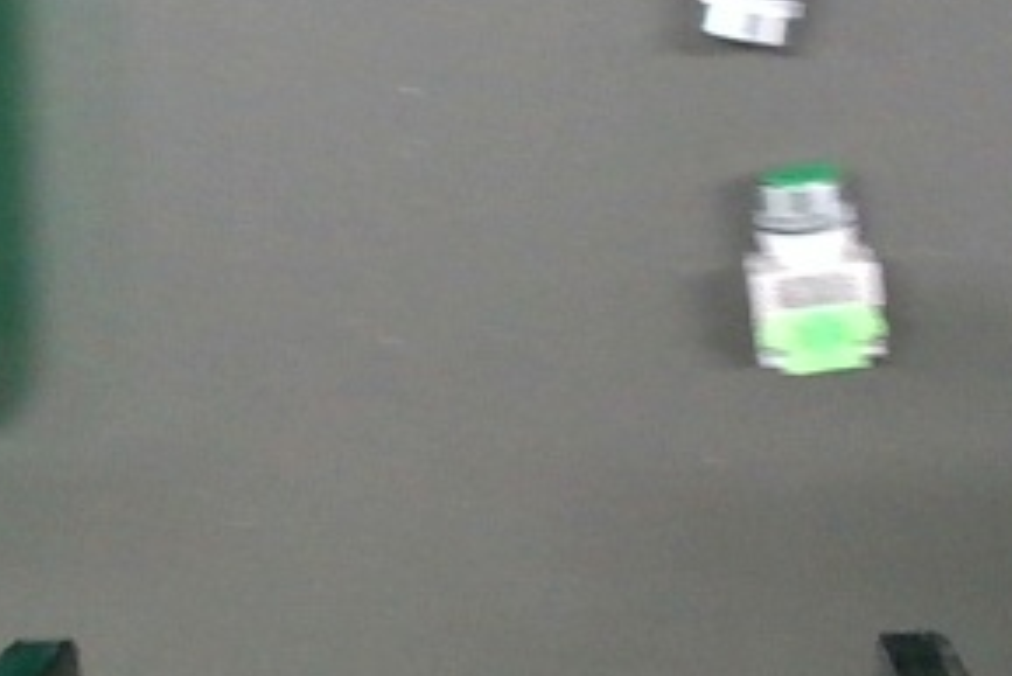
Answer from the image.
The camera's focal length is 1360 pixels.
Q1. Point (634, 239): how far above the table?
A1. 0.000 meters

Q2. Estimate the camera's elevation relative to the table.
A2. 0.439 meters

